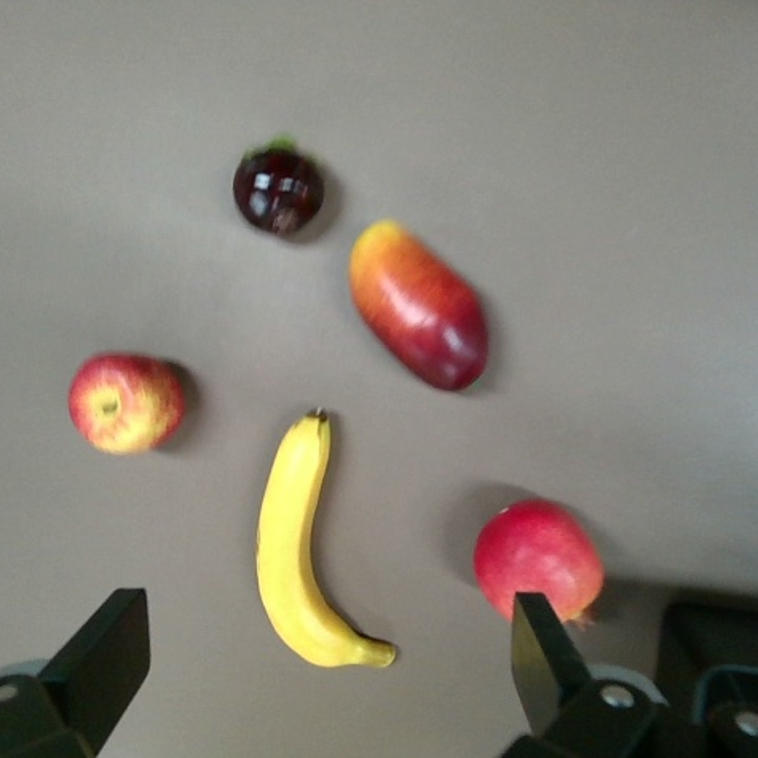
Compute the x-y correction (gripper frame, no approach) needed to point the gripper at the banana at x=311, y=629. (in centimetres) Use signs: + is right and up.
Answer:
(-3.0, -13.1)
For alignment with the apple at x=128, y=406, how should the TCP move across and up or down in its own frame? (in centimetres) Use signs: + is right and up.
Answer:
(-15.2, 2.9)
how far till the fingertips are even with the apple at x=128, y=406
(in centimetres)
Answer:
25.5
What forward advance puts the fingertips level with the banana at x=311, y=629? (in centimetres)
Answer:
26.2
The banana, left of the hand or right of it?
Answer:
left
